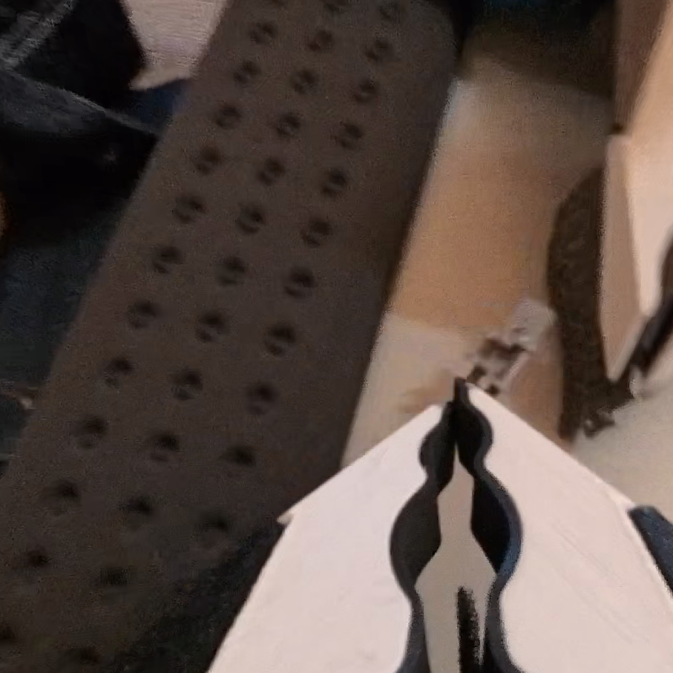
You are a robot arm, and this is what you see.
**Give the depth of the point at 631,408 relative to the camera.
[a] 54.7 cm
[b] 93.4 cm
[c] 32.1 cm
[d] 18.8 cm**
d

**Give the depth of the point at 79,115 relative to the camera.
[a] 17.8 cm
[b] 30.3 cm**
b

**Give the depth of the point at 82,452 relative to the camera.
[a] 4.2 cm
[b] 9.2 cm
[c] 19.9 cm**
c

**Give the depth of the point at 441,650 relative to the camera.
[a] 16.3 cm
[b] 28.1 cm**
a

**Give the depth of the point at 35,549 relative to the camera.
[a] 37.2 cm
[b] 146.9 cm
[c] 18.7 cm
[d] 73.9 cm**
c

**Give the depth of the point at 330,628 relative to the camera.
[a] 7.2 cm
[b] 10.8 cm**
a

